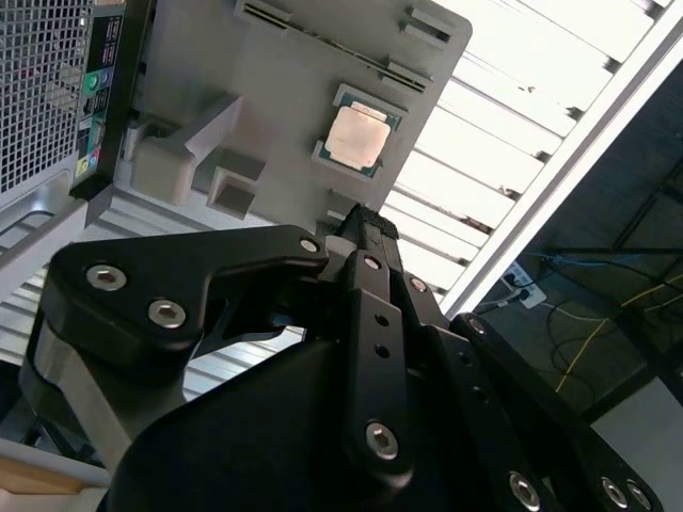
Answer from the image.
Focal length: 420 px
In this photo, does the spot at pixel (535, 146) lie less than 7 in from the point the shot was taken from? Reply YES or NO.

NO

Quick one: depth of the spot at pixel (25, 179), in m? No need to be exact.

0.26 m

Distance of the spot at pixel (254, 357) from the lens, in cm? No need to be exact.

48 cm

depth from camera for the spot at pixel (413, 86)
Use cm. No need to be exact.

31 cm

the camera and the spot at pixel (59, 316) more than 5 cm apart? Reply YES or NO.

YES

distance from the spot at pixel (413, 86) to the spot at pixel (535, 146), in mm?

123 mm

